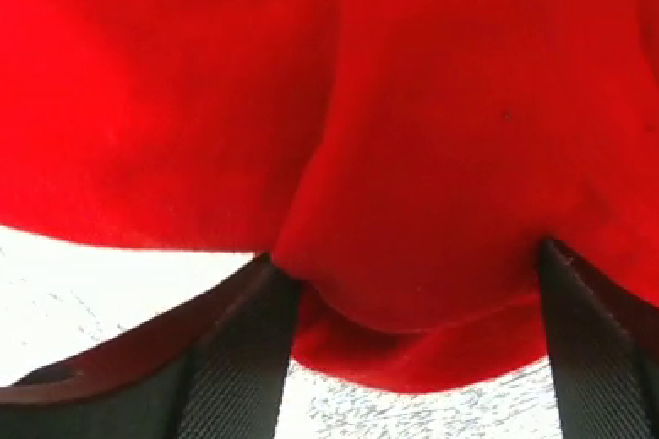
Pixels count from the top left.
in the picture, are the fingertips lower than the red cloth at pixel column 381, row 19 yes
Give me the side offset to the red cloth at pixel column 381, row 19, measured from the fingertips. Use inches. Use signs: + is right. -0.3
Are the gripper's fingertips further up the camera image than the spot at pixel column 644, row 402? yes
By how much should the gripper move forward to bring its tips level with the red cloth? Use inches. 0.7
